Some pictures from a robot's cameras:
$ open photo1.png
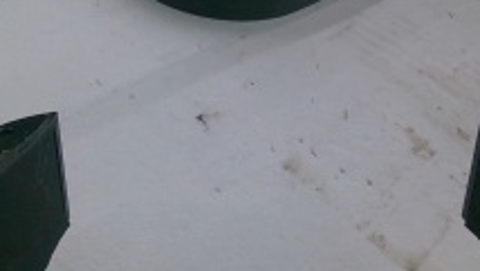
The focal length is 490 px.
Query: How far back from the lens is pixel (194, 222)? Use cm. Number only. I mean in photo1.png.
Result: 20.8
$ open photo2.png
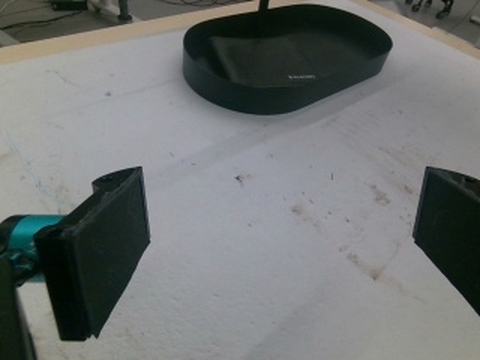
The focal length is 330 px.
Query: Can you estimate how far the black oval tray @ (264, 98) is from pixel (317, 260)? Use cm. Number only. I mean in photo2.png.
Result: 16.1
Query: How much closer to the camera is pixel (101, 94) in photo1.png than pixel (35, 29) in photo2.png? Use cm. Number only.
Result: 139.6
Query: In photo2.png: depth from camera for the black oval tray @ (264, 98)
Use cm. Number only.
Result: 30.6
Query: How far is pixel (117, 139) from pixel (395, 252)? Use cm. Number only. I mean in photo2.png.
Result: 23.1
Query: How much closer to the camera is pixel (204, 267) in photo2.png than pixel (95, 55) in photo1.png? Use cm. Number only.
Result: 6.4
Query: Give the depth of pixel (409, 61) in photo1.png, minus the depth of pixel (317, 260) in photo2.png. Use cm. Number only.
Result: 9.7
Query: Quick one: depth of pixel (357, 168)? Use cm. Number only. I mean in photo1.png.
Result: 24.4
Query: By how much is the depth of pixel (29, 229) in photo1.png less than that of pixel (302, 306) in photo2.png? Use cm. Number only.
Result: 10.8
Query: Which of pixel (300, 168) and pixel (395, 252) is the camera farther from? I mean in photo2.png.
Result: pixel (300, 168)
